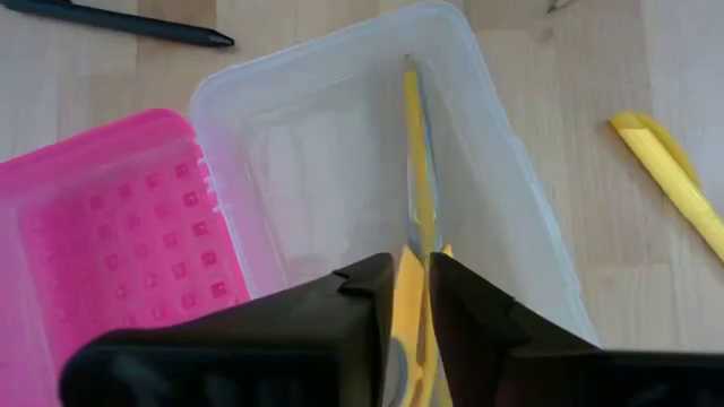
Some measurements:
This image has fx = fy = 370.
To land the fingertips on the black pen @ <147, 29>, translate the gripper 135 millimetres left, 80 millimetres up and 133 millimetres forward.
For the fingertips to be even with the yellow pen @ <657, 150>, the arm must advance 84 millimetres.
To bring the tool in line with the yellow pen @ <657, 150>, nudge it right.
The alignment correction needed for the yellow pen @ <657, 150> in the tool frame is 136 millimetres right and 20 millimetres up.
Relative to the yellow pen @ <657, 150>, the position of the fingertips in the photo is lower.
